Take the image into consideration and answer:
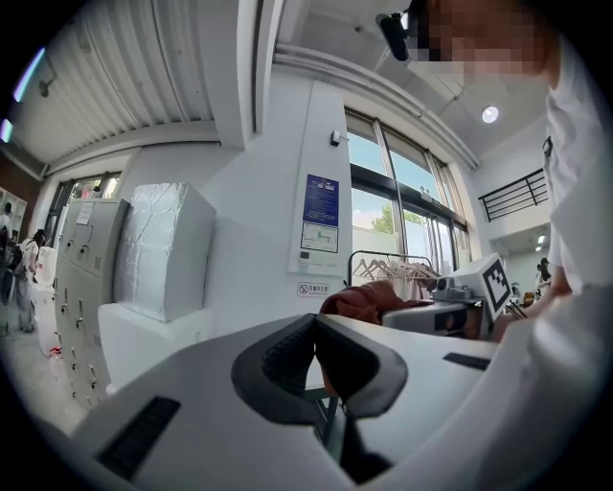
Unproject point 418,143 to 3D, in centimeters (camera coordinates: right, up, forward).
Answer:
(273.2, 254.0, 266.1)

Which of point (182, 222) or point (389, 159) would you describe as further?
point (389, 159)

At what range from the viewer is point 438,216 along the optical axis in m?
2.108

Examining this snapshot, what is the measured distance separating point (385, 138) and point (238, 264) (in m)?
3.086

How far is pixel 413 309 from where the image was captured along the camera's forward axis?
0.482 ft

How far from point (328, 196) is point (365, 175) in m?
0.916

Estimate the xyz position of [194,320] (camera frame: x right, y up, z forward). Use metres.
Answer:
(-0.596, -0.399, 0.588)

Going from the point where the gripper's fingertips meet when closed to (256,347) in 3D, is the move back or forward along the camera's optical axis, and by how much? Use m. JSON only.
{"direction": "back", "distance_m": 0.047}

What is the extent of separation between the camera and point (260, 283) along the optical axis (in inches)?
37.97

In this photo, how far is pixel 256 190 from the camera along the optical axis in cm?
108.7

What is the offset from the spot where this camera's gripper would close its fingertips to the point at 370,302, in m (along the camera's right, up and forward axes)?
(0.068, -0.019, 0.055)

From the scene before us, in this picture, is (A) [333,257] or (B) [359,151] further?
(B) [359,151]

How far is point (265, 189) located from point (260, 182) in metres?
0.081

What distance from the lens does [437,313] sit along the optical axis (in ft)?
0.405

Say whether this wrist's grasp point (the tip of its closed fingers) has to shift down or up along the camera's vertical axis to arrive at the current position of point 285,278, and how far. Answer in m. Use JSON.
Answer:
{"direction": "down", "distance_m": 0.192}

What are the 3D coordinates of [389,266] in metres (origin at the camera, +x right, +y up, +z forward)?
(0.688, -0.184, 1.137)

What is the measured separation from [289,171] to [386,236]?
4.451ft

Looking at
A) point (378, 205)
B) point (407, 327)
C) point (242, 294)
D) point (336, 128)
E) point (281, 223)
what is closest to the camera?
point (407, 327)

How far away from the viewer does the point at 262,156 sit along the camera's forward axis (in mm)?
1161

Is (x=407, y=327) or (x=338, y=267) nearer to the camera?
(x=407, y=327)

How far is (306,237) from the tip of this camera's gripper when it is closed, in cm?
97.3

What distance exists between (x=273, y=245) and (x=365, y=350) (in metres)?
1.024

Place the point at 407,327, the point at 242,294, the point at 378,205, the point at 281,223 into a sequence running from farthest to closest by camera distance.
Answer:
the point at 378,205 → the point at 281,223 → the point at 242,294 → the point at 407,327

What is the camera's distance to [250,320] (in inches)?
35.11

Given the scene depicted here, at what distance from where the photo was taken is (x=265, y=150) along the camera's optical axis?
1181 mm

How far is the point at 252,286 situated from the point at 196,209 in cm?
60.1

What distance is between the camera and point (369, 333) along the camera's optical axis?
76 millimetres
